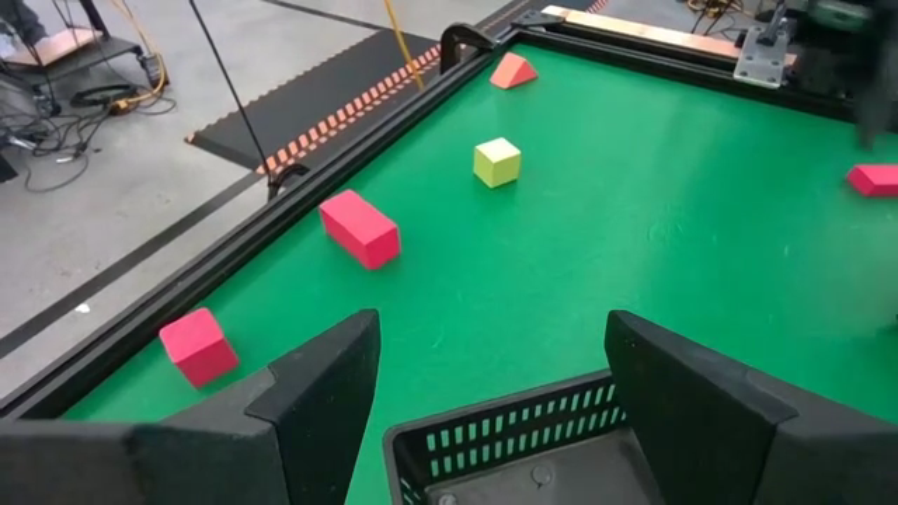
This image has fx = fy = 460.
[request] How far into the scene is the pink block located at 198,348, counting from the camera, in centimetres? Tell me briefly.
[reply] Somewhere near 26.7 centimeters.
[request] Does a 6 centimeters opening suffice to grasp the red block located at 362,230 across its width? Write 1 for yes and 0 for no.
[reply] 1
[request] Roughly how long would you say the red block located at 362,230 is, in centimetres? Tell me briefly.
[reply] It's about 6.9 centimeters long.
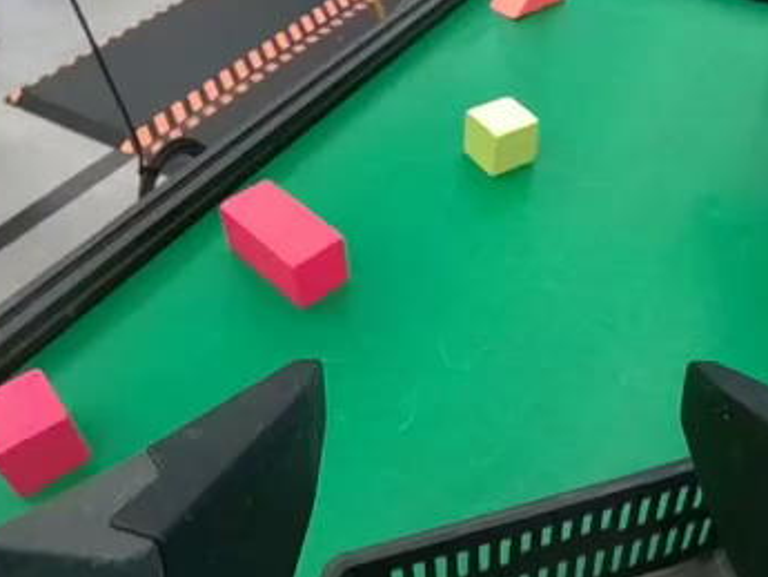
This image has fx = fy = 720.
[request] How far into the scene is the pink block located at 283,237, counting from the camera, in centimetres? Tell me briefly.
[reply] Somewhere near 34.2 centimeters.
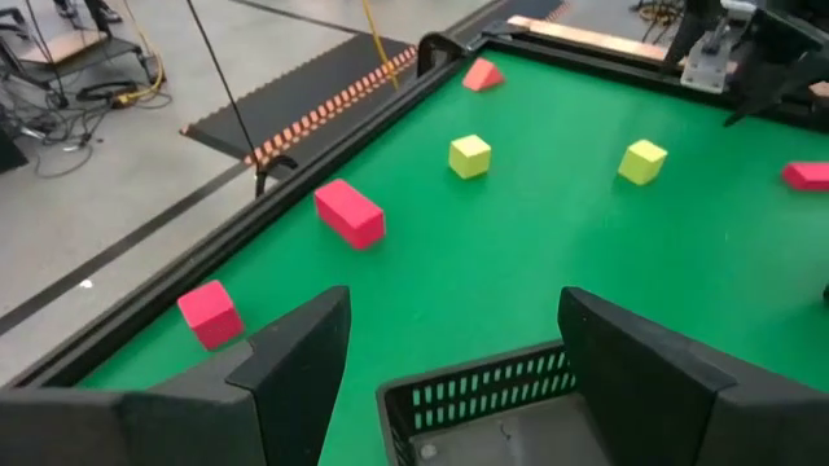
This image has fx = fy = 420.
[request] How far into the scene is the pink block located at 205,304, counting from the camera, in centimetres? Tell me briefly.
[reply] Somewhere near 28.9 centimeters.
